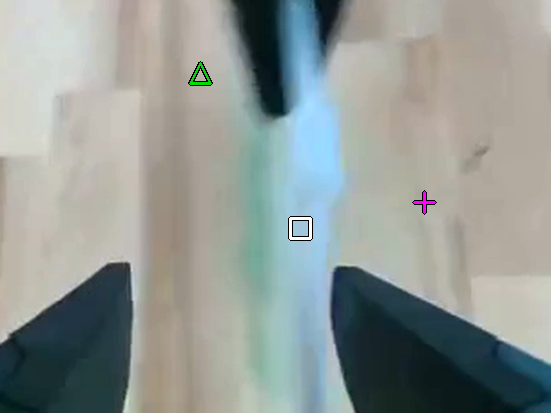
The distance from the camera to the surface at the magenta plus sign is 10.2 inches.
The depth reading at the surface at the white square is 10.1 inches.
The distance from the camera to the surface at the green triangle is 10.9 inches.
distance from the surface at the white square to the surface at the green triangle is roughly 3.5 inches
